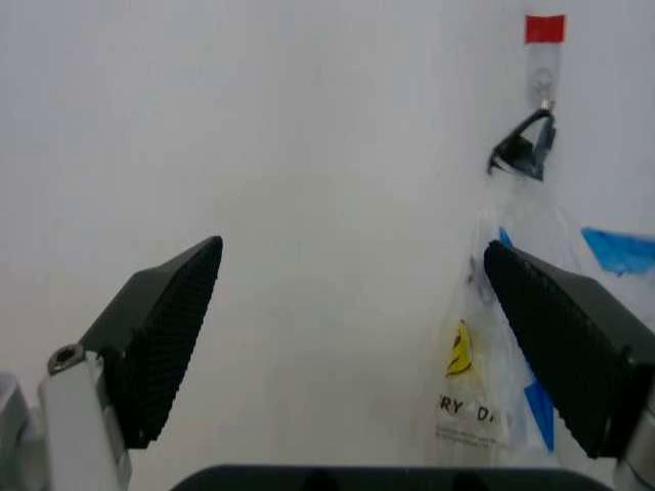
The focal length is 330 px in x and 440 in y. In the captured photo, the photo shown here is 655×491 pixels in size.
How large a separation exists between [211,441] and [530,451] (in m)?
0.453

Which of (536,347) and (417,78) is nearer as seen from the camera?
(536,347)

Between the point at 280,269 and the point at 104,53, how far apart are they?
29.0 centimetres

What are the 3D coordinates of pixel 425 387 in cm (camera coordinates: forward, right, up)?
(45.9, 13.7, -14.4)

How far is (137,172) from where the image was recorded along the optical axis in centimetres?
41.4

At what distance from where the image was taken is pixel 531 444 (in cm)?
47.5

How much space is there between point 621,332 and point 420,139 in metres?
0.371

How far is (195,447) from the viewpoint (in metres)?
0.454

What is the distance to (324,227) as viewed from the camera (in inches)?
16.95

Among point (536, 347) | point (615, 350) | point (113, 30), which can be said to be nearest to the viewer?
point (615, 350)

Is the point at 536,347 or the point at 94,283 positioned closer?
the point at 536,347

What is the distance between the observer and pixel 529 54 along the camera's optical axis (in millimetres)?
418

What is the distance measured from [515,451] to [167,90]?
0.597 m

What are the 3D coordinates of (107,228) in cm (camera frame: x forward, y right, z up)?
(42.0, -27.8, 1.8)

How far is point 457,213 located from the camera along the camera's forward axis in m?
0.436

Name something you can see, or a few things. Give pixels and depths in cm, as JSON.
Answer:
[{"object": "bag", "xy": [491, 377], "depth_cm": 46.2}]

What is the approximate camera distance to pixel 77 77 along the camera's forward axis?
15.75 inches

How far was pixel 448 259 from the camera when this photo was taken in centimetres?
44.2
